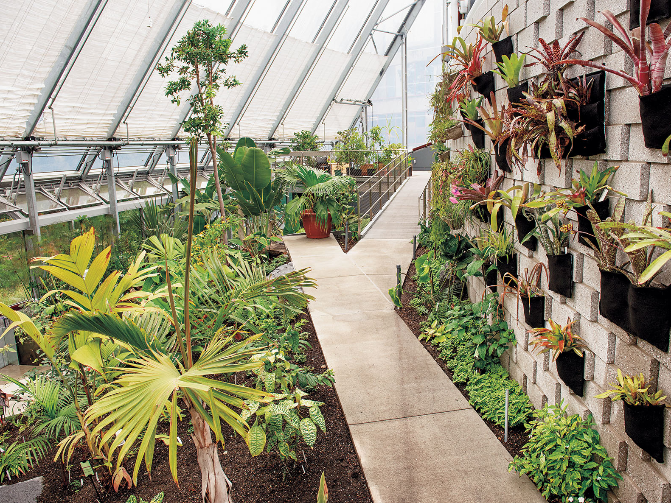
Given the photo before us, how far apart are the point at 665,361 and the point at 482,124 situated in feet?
7.63

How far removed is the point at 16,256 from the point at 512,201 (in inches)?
320

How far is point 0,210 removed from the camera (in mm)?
7628

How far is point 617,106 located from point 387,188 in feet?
31.2

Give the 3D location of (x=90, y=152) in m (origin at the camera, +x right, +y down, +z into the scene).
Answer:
(-4.78, -1.92, 9.21)

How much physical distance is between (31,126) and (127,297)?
6.10 m

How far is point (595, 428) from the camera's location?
216 cm

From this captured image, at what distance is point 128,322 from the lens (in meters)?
1.98

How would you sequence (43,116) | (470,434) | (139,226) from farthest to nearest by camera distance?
(139,226)
(43,116)
(470,434)

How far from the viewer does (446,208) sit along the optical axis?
4320mm

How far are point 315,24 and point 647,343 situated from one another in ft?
39.5

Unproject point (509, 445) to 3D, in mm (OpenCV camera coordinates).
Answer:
(991, 1111, 2637)

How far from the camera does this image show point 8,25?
5.61 meters

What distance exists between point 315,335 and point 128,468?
79.8 inches

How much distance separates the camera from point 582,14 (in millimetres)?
2062

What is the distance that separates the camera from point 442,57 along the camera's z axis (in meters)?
3.99

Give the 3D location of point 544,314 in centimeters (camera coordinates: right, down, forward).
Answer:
(120, 36, 265)

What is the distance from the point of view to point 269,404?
2.48m

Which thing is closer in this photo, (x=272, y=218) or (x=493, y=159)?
(x=493, y=159)

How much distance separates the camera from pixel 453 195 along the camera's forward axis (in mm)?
3377

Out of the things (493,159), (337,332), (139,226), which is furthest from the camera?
(139,226)

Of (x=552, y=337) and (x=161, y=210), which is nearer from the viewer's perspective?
(x=552, y=337)
